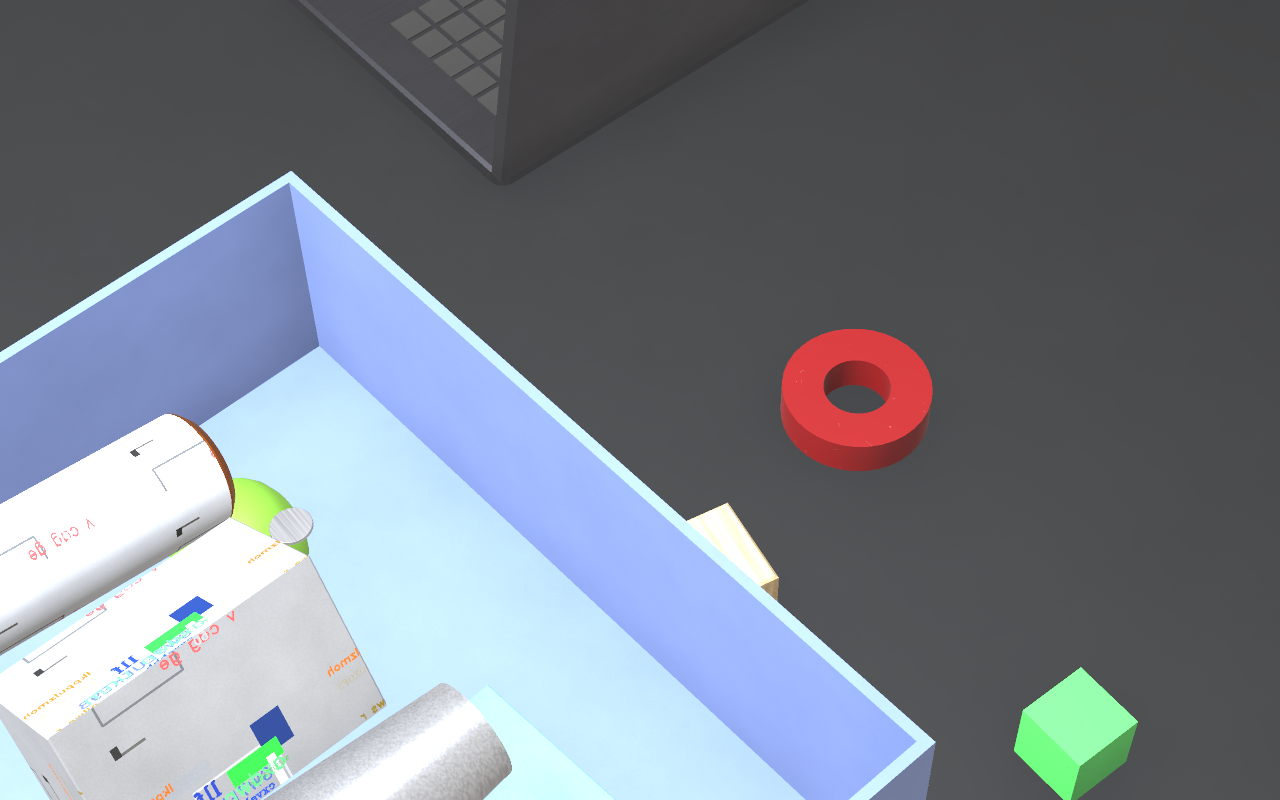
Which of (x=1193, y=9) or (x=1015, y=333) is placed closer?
(x=1015, y=333)

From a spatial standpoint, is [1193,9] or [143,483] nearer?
[143,483]

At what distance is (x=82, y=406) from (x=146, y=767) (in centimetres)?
22.9

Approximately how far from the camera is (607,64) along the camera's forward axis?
121.3 centimetres

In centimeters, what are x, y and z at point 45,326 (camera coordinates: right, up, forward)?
(-25.5, 3.2, 103.0)

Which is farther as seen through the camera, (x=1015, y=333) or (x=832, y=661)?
(x=1015, y=333)

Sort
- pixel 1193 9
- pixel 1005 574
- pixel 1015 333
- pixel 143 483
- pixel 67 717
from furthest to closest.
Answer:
pixel 1193 9 > pixel 1015 333 > pixel 1005 574 > pixel 143 483 > pixel 67 717

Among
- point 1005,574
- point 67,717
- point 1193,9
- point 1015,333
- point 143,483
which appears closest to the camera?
point 67,717

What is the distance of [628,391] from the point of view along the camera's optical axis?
1157mm

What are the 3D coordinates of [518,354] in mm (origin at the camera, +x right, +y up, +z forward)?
(-59, 22, 1172)

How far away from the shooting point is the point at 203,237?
1.062 m

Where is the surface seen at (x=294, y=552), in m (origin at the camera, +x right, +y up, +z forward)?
(-0.134, -0.059, 0.931)

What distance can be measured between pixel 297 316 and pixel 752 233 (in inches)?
9.33

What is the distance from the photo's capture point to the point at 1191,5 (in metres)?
1.318

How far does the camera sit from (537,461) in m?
1.038

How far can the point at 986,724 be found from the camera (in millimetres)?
1043

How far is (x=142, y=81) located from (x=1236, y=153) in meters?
0.582

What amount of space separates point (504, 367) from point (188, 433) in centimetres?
13.5

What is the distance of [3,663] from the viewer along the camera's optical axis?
1.064 meters

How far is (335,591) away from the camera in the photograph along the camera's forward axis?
3.560 ft

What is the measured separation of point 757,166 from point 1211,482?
0.290 m

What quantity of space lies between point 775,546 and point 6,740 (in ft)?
1.154

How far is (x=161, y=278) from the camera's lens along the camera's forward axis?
1.059 m
